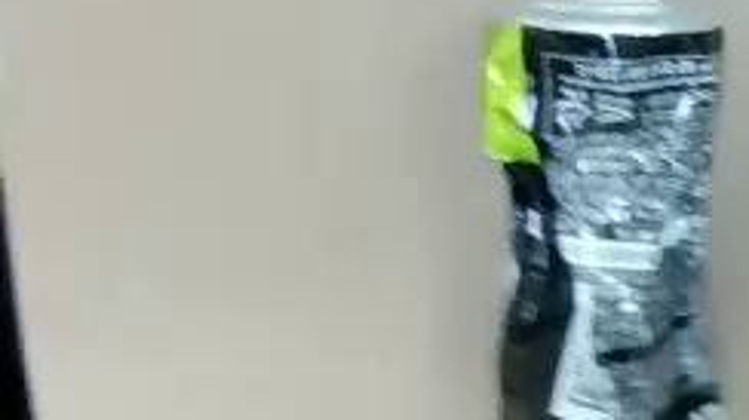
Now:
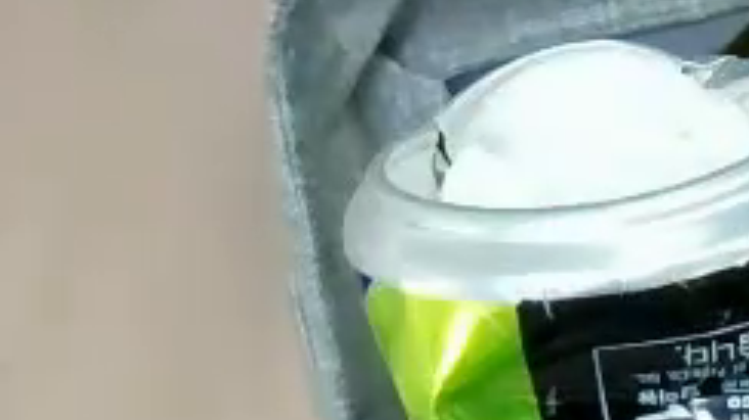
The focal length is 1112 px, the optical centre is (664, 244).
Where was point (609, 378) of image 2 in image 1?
moved
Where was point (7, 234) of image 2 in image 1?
hidden
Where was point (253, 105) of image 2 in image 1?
out of view
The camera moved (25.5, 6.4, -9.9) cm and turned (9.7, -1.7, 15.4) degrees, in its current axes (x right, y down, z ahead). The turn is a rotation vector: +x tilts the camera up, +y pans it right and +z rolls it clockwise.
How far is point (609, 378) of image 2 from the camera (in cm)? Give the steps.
Same point in image 1: it moved, so can't triangulate
Estimated depth ≈ 10.9 cm
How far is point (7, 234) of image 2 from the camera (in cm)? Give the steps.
Same point in image 1: hidden, so can't triangulate
Estimated depth ≈ 40.0 cm
